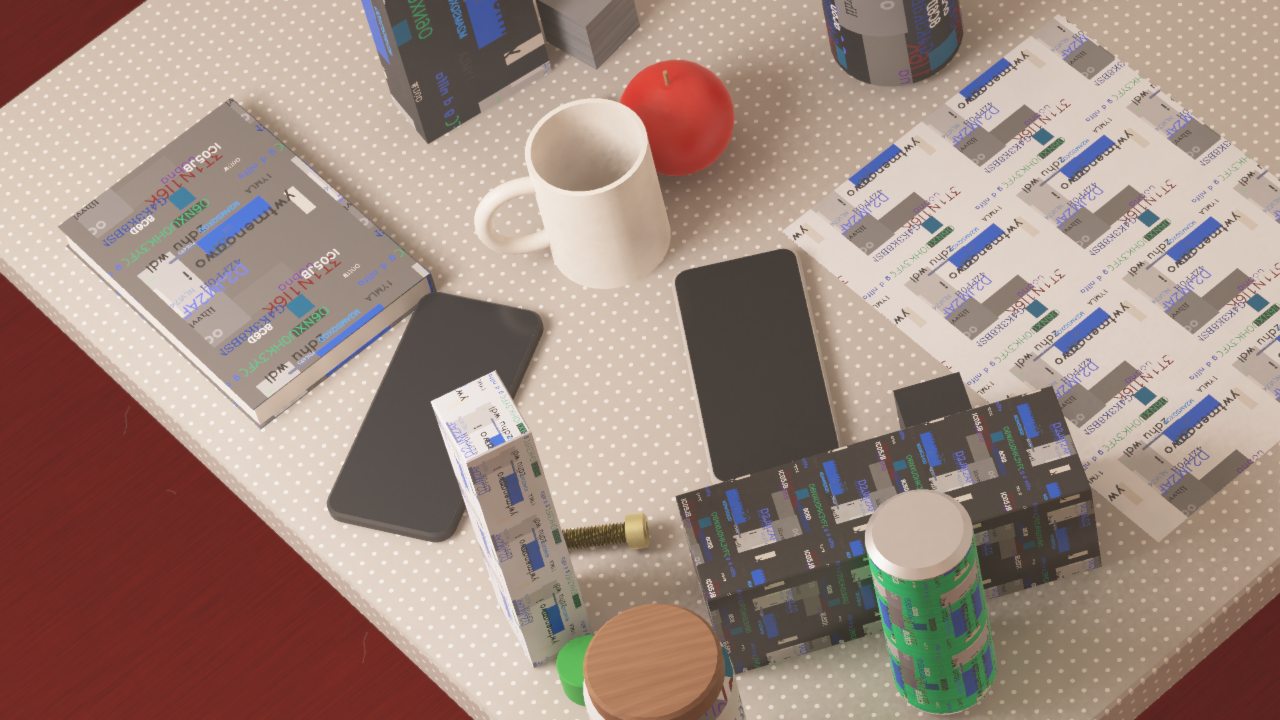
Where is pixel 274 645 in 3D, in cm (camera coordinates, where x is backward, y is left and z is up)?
(-325.8, 26.2, -20.4)

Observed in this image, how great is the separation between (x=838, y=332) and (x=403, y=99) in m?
0.298

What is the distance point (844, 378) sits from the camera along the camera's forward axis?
96.34 inches

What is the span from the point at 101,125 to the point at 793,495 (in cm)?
54.3

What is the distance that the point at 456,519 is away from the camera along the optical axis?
2425 mm

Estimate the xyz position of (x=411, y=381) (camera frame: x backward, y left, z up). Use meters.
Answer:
(-2.481, 0.125, -0.012)

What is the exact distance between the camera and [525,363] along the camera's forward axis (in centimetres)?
247.8

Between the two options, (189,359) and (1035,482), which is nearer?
(1035,482)

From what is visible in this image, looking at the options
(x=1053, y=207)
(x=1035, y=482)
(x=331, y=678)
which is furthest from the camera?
(x=331, y=678)

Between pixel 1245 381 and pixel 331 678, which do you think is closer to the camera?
pixel 1245 381

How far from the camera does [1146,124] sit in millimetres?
2516

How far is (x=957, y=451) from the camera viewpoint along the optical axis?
2.318 meters

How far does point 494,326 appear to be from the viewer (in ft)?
8.184

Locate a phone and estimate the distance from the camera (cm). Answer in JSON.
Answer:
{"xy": [402, 423], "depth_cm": 246.6}

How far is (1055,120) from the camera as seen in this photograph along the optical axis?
8.292ft

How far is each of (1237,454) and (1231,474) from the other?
13 millimetres

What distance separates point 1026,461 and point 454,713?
970mm

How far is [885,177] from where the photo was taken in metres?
2.523
